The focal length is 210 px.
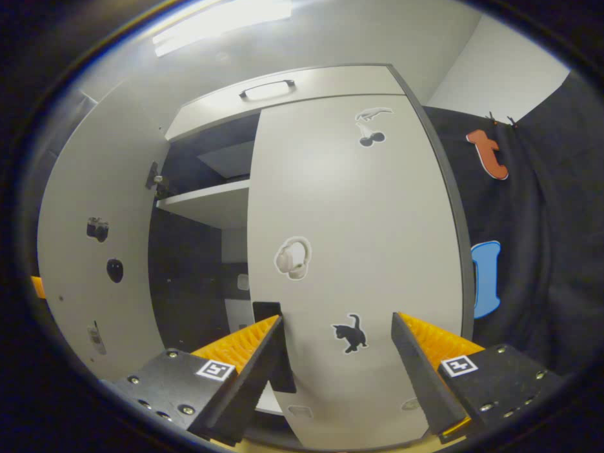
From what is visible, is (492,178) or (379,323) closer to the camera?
(379,323)

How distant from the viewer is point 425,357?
70 millimetres

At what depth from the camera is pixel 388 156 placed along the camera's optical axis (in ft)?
0.77

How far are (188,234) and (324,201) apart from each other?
35.8cm

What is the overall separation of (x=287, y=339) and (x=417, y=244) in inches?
7.81

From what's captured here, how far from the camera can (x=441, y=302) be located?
0.18m

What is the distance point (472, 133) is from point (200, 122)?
930 millimetres

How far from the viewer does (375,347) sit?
0.19m

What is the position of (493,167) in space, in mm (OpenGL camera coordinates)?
(704, 267, -494)

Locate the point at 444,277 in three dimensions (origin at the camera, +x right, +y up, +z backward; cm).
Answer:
(15.8, -6.6, -18.6)

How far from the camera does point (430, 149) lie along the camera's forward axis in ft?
0.73

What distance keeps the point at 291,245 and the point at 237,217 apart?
267 millimetres

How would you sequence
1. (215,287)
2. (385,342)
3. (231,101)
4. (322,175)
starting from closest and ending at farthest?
1. (385,342)
2. (322,175)
3. (231,101)
4. (215,287)

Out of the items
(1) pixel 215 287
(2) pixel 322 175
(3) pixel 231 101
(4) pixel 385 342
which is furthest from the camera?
(1) pixel 215 287

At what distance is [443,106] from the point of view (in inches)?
45.93

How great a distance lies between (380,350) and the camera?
188mm

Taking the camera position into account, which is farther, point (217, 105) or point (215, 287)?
point (215, 287)

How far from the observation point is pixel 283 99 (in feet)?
0.99

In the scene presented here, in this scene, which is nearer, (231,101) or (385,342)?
(385,342)

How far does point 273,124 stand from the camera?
0.945 ft

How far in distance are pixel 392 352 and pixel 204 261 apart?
1.484ft

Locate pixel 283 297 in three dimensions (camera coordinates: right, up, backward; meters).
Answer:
(-0.023, -0.093, -0.227)

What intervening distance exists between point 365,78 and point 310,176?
0.903ft
